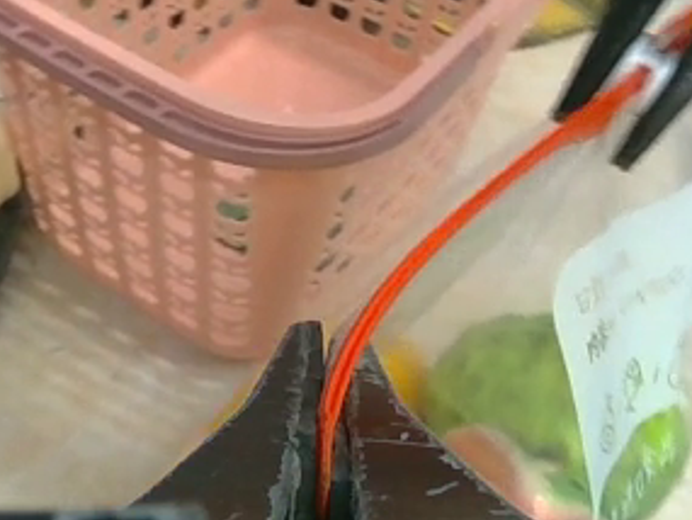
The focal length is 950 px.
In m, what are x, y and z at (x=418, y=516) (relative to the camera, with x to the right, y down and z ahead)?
(0.006, 0.021, 0.079)

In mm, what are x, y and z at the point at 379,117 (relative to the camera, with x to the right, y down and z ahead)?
(11, -46, 308)

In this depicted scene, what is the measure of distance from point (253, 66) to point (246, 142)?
0.29 metres

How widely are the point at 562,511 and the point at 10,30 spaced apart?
22.7cm

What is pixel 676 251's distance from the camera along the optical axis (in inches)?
8.98

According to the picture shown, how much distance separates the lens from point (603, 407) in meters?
0.21

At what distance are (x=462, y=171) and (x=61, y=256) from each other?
0.756ft

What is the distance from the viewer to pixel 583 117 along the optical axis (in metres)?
0.20

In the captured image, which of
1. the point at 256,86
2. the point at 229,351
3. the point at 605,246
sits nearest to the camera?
the point at 605,246

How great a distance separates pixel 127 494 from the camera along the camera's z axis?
39.6 cm

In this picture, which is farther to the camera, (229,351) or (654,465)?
(229,351)

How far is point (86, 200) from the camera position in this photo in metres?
0.39

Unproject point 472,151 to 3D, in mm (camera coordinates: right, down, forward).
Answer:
(74, -64, 563)

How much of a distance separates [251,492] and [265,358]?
1.175 ft

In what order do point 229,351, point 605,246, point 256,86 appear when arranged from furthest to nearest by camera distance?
point 256,86 → point 229,351 → point 605,246

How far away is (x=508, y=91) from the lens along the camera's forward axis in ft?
1.98

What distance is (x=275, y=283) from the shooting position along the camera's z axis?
1.255 feet

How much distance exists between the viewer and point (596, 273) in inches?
8.22

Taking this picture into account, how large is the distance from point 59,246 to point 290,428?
0.37m

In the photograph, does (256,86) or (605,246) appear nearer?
(605,246)

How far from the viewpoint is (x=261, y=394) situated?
116mm

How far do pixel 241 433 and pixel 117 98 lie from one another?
21.5 cm
